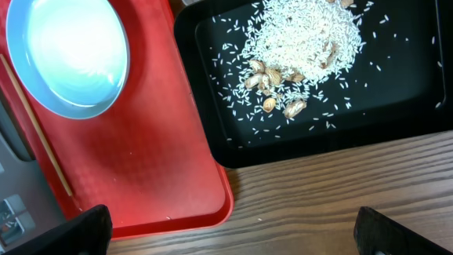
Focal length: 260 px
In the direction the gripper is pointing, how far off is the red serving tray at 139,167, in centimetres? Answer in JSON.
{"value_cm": 24.4}
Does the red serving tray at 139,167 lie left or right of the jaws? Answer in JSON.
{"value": "left"}
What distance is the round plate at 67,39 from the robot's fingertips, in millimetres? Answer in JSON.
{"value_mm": 368}
